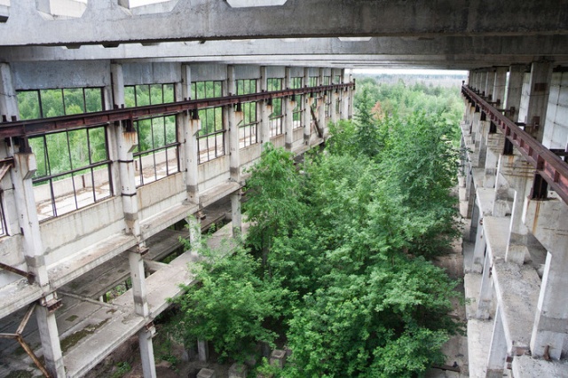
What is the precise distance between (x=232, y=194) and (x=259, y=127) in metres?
4.13

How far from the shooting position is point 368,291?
1338 cm

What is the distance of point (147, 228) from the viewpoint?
48.4 ft

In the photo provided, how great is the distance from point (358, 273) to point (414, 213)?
3.31 metres

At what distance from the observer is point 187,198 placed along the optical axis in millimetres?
17250

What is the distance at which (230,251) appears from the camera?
17594 mm

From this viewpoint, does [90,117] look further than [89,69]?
No

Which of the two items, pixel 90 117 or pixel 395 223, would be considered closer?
pixel 90 117

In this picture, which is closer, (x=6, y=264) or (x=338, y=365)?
(x=6, y=264)

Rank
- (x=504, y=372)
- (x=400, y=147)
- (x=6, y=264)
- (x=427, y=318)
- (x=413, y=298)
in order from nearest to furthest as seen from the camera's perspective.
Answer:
(x=504, y=372), (x=6, y=264), (x=413, y=298), (x=427, y=318), (x=400, y=147)

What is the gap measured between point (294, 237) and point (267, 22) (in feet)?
40.3

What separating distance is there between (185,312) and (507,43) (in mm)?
13133

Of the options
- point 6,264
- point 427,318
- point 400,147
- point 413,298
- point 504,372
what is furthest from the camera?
point 400,147

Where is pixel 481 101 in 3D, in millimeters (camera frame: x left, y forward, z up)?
(-6617, 14922, 2929)

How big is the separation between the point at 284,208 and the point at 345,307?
600 centimetres

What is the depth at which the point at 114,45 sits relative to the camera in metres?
8.38

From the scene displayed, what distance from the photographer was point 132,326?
1400cm

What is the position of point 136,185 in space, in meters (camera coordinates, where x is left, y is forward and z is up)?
(5.00, 15.07, 0.11)

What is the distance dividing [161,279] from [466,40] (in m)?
12.9

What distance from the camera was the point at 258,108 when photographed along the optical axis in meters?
23.0

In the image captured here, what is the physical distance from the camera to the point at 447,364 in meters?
14.7

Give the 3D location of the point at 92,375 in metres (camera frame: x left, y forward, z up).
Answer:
(6.92, 16.11, -6.76)

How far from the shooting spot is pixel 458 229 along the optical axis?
65.6 feet
